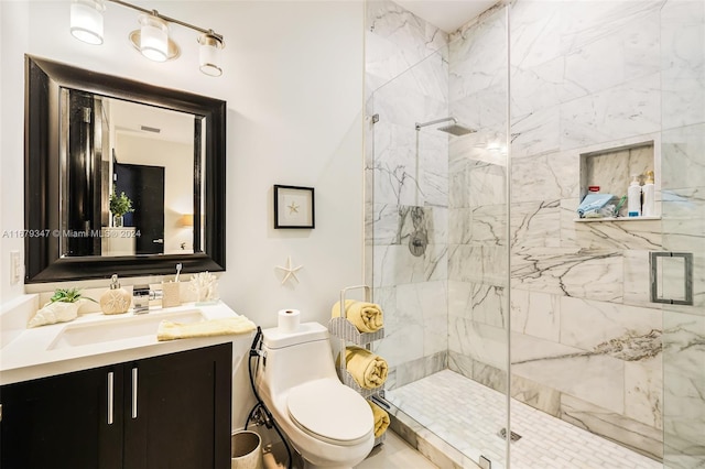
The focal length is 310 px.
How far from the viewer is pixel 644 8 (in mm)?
1774

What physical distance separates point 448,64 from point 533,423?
2.84 m

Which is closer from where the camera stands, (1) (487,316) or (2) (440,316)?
(1) (487,316)

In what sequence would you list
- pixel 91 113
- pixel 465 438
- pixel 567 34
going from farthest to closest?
pixel 567 34
pixel 465 438
pixel 91 113

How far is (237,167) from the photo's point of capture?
1.74 m

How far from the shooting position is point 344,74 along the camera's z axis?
2.17 meters

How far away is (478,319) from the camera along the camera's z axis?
202 centimetres

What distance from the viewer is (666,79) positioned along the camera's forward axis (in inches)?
58.7

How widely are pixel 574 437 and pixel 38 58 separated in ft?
10.9

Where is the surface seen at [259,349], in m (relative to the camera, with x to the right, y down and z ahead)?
(-0.51, 0.63, 1.70)

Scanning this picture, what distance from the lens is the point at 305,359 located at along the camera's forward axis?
5.63 feet

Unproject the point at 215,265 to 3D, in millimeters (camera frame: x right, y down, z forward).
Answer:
(-723, 166, 1653)

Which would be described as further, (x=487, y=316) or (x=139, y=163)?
(x=487, y=316)

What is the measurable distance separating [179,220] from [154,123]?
19.2 inches

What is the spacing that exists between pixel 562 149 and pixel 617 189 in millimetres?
414

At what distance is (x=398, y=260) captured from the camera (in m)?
2.35

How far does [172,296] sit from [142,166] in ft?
2.12

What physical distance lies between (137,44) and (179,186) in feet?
2.13

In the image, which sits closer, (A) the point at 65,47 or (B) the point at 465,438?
(A) the point at 65,47

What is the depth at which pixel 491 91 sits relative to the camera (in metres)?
1.93

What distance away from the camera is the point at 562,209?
6.91ft

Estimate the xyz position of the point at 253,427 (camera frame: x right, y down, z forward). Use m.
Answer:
(-0.55, 1.09, 1.76)

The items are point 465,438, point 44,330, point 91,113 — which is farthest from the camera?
point 465,438
